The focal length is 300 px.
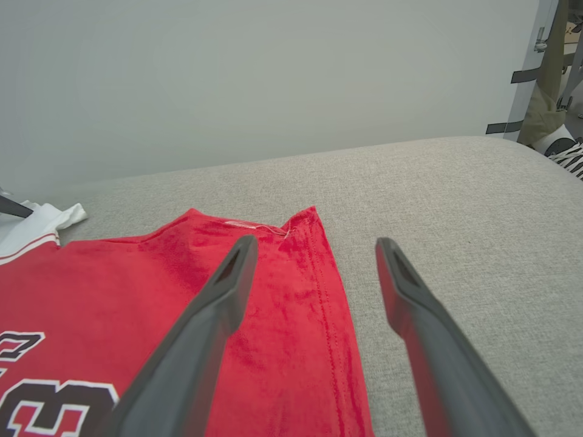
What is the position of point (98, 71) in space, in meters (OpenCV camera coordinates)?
(-0.357, -0.272, 0.554)

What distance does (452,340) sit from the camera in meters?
0.064

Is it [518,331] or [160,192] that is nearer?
[518,331]

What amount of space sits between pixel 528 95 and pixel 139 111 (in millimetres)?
731

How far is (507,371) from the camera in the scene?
6.13 inches

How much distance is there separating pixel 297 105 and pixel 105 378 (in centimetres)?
50.3

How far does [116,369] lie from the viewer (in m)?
0.187

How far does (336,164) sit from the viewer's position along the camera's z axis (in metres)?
0.371

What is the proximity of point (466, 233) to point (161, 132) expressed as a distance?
1.947 ft

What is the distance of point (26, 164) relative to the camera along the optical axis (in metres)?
0.708

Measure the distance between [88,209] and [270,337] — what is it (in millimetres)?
296

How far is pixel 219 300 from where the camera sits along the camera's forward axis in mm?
80

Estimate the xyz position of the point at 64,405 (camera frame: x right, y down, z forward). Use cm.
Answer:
(-13.3, 11.0, 17.5)

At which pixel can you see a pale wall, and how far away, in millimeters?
(221, 79), 543 millimeters

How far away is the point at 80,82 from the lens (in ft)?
1.873

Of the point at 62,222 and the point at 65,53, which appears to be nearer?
the point at 62,222

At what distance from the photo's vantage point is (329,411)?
0.501 feet

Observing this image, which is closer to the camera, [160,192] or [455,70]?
[160,192]
